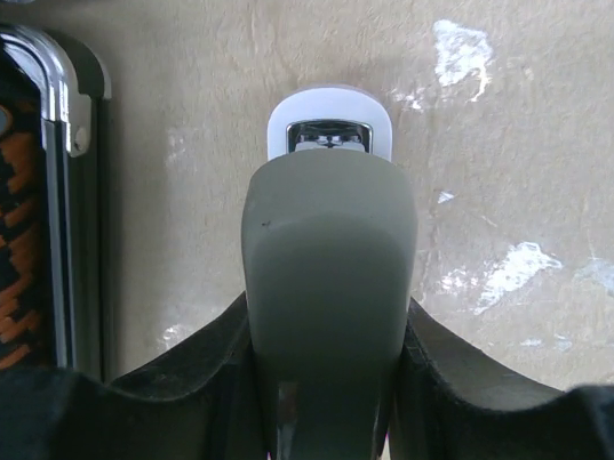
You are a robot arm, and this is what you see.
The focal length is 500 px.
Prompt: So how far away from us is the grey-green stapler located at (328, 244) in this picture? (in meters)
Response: 0.07 m.

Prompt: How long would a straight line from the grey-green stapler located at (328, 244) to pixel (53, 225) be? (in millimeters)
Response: 79 mm.

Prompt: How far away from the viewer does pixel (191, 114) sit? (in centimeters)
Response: 15 cm.

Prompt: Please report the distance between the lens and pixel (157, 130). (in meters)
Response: 0.15 m.

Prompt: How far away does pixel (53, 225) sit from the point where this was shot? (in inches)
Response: 5 in.

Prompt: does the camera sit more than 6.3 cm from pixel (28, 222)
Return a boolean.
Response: True

